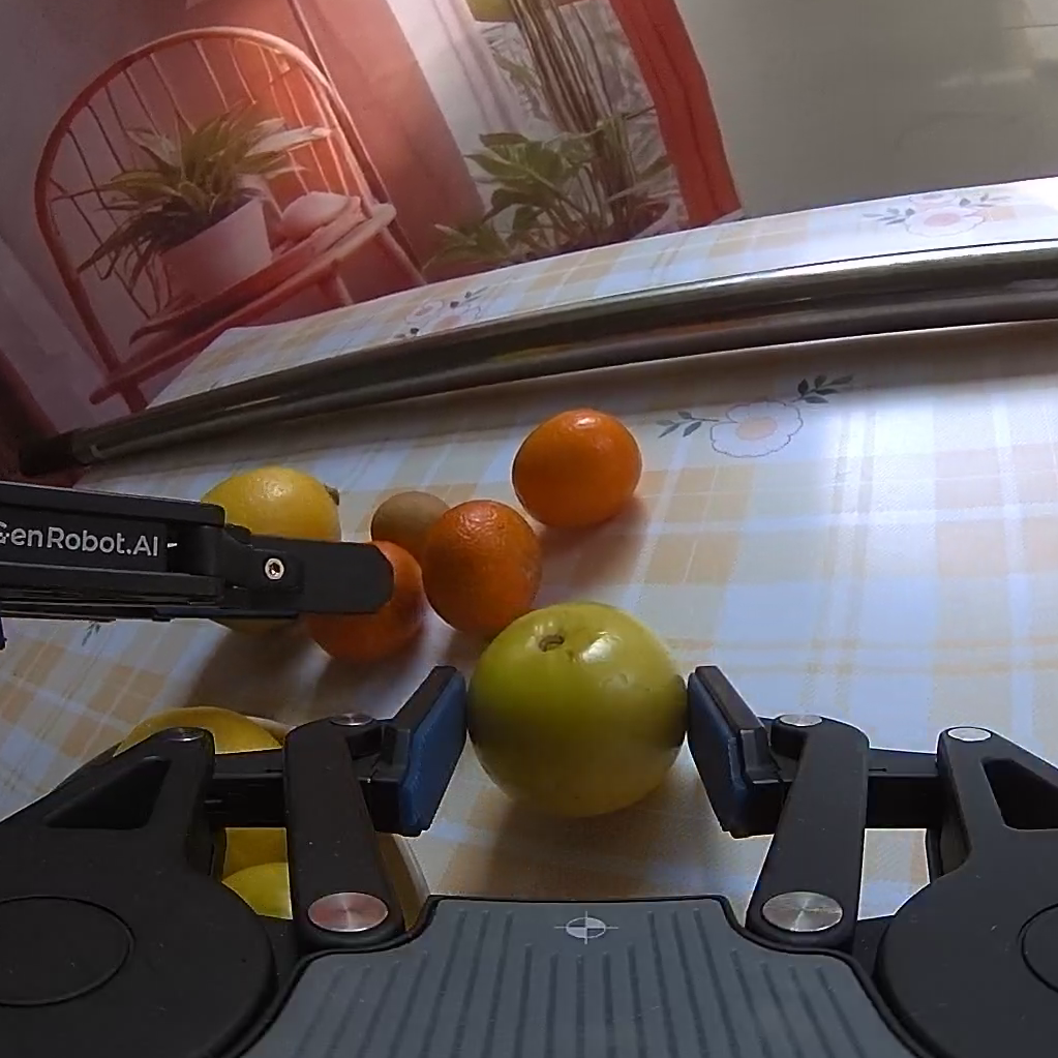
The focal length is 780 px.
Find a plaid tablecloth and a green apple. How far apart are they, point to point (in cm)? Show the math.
Plaid tablecloth: pixel (1027, 558), depth ≈ 17.1 cm
Green apple: pixel (577, 708), depth ≈ 12.9 cm
Offset across the image ≈ 11.5 cm
Depth offset = 17.1 − 12.9 = 4.2 cm
Straight-line distance = √(offset across the image² + depth offset²) = √(11.5² + 4.2²) = 12.2 cm
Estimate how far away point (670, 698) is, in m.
0.136
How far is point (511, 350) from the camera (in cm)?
31.9
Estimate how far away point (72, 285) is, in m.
0.785
